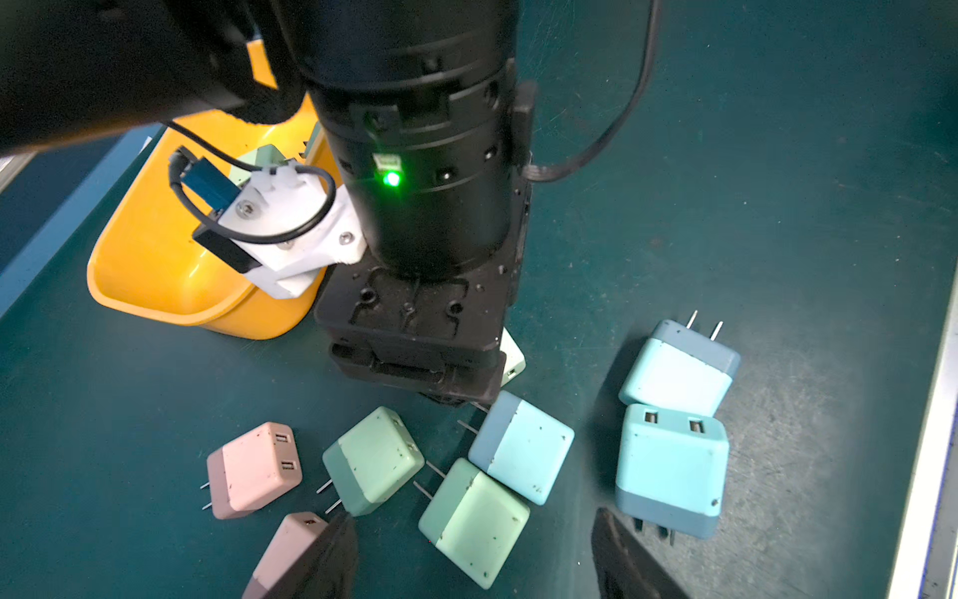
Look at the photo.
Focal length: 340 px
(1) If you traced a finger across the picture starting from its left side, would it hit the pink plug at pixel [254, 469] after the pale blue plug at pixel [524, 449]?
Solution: No.
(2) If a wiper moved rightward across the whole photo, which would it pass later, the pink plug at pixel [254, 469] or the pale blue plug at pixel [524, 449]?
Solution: The pale blue plug.
